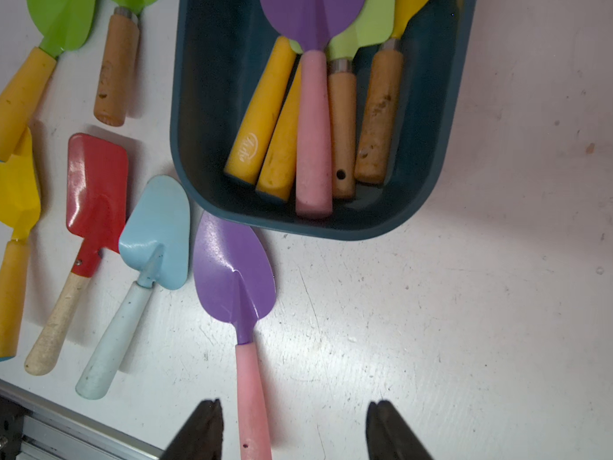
The answer for where the light blue shovel seen at (154, 237) is vertically in the image relative to the lime shovel seen at (60, 5) is down.
from the camera's view, the purple-bladed shovel seen at (310, 13) is, relative to the lime shovel seen at (60, 5), on the right.
The photo shows the purple-bladed shovel seen at (310, 13), relative to the light blue shovel seen at (154, 237), on the right.
